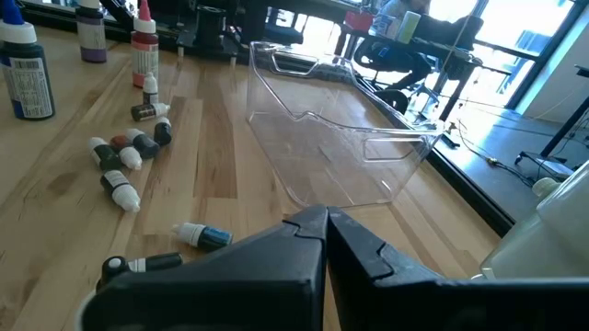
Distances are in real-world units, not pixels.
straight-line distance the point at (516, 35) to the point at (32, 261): 4.9 metres
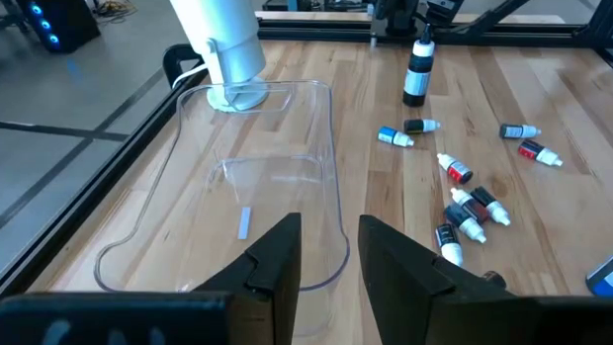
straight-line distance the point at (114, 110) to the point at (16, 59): 1.6 metres
